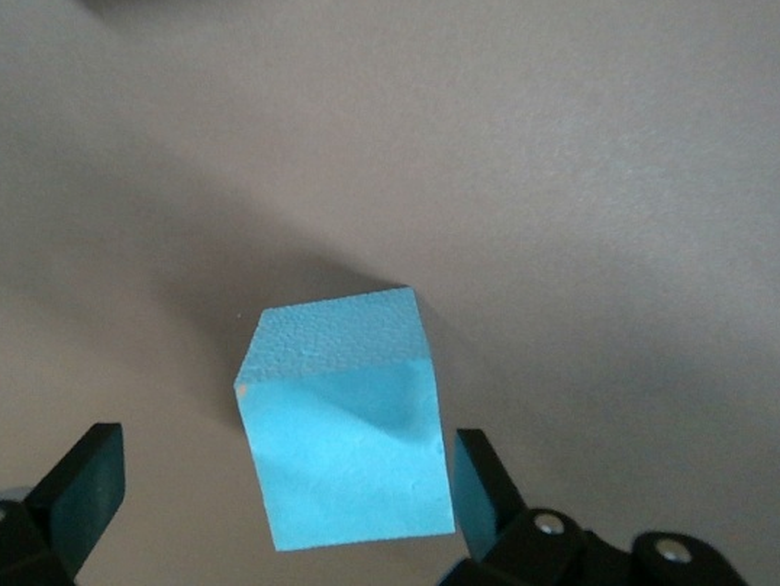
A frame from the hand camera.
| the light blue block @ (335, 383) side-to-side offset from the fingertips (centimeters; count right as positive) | 1.3 |
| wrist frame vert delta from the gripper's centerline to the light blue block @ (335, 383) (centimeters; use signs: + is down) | -2.4 |
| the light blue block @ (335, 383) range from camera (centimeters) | 15.5 |
